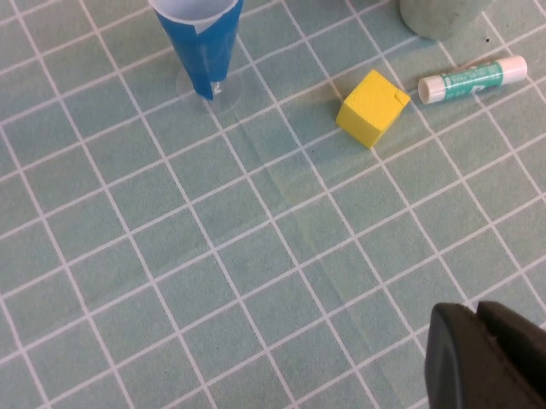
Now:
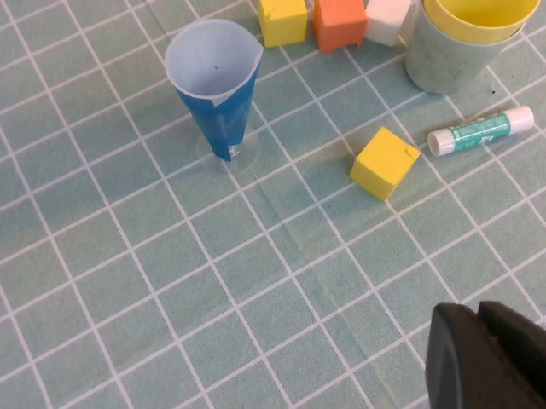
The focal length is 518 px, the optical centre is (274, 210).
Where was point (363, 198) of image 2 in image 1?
[348, 144]
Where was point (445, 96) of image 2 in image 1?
[439, 42]
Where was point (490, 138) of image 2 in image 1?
[482, 87]
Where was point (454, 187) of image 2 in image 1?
[441, 136]
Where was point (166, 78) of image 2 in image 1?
[146, 7]
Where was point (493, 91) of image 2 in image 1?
[487, 39]
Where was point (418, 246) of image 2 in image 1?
[401, 195]
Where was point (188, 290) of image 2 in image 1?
[164, 231]
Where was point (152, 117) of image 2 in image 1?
[130, 48]
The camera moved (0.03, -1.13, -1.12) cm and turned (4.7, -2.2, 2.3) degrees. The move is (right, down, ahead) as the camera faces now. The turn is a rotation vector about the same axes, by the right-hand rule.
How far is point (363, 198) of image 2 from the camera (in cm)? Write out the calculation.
Same point in image 1: (348, 144)
Lens distortion: small
Corrected for the turn = (348, 144) rotated by (-4.7, 2.2, -2.3) degrees = (366, 183)
Shift in y = 183 - 198 = -15 px
Pixels from centre = 183 - 210 = -27 px
Depth = (focal length * move down - pixels from centre * move ahead) / shift = (518 * (-1.13) - (-27) * (-1.12)) / (-15) = (-585.34 - 30.24) / (-15) = -615.58 / (-15) = 41.0 cm
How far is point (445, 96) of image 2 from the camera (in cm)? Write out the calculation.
Same point in image 1: (439, 42)
Lens distortion: small
Corrected for the turn = (439, 42) rotated by (-4.7, 2.2, -2.3) degrees = (451, 79)
Shift in y = 79 - 96 = -17 px
Pixels from centre = 79 - 210 = -131 px
Depth = (focal length * move down - pixels from centre * move ahead) / shift = (518 * (-1.13) - (-131) * (-1.12)) / (-17) = (-585.34 - 146.72) / (-17) = -732.06 / (-17) = 43.1 cm
